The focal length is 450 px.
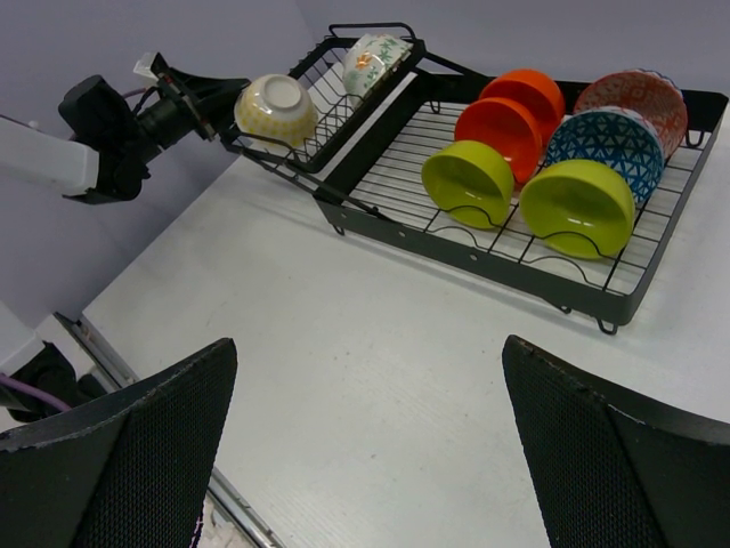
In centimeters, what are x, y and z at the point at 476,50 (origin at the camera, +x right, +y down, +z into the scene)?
(16.7, -37.6, 72.8)

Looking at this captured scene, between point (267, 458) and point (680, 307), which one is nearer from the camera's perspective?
point (680, 307)

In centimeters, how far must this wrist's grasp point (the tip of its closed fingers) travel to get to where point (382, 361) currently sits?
35.3

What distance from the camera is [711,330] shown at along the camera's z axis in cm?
39.7

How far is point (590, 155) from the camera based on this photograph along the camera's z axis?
0.469 m

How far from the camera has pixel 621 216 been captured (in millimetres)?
418

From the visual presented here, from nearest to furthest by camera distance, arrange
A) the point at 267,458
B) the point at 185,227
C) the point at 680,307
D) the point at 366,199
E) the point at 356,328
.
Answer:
the point at 680,307 → the point at 267,458 → the point at 356,328 → the point at 366,199 → the point at 185,227

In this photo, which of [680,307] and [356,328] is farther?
[356,328]

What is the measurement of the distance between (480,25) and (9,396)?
79.0 cm

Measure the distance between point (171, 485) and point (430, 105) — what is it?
0.703 metres

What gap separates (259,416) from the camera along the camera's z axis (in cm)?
51.1

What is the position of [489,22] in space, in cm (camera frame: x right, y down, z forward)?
(17.5, -39.2, 67.3)

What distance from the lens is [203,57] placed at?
80.7 centimetres

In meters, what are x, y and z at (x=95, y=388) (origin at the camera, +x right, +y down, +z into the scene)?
(-0.361, 0.139, 0.575)

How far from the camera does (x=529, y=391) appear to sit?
12.4cm

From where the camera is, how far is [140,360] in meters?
0.632

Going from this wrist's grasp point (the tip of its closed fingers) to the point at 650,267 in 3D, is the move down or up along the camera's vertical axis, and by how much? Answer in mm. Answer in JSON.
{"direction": "up", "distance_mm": 29}

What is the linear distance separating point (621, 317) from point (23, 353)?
61.0cm

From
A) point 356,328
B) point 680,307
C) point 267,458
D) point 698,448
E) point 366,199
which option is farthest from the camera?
point 366,199

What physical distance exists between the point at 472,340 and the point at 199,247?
484mm

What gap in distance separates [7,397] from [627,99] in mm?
732

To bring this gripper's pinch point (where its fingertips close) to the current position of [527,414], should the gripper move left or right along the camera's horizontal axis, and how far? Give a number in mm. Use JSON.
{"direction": "right", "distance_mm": 45}

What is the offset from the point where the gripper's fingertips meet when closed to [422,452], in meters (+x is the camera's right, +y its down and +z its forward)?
(0.047, 0.145, 0.276)

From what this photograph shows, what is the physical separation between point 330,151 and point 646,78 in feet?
1.135

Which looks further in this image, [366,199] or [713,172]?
[366,199]

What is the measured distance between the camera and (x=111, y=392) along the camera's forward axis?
0.601 m

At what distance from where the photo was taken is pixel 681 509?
0.208ft
